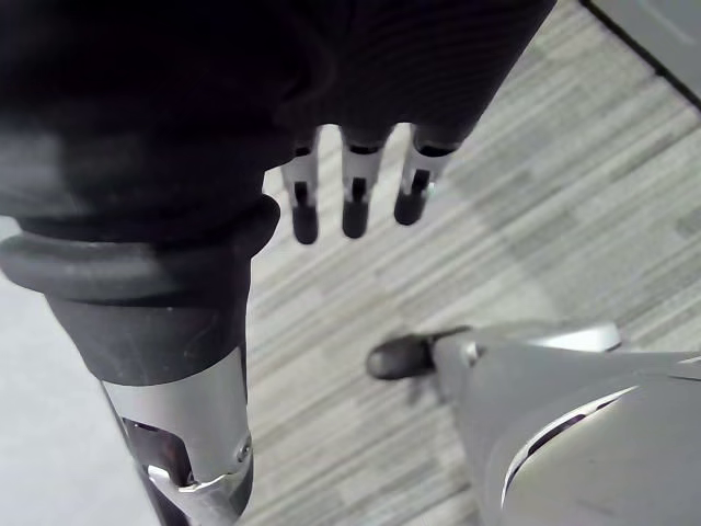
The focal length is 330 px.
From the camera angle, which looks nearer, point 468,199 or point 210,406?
point 210,406

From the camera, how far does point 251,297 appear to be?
657mm

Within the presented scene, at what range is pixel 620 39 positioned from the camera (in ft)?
1.77

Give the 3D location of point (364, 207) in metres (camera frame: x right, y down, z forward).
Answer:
(0.012, -0.036, 0.171)

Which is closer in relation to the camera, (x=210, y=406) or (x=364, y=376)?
(x=210, y=406)

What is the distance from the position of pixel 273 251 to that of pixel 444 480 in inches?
19.53

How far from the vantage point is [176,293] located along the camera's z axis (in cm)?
5.7

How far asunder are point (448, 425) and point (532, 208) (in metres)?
0.38

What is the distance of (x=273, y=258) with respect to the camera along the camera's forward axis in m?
0.66

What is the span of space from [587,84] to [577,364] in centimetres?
60.6

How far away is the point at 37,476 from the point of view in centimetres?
47.5

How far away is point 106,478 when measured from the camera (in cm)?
55.5

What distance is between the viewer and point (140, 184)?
0.05m

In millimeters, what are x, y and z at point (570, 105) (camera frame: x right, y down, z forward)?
(383, -286, 550)

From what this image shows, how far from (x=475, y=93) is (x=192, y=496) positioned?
12.0cm

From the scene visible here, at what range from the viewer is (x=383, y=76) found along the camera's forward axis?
0.07m

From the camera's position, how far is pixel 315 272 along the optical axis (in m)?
0.63

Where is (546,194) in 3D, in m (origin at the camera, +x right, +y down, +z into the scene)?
(0.334, -0.134, 0.539)

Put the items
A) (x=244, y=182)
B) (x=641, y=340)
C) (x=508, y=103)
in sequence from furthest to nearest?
(x=508, y=103) → (x=641, y=340) → (x=244, y=182)

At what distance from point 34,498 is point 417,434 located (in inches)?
22.45

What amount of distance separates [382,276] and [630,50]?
0.56m

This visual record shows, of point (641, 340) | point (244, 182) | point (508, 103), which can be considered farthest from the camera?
point (508, 103)

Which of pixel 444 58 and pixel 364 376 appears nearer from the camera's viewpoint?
pixel 444 58
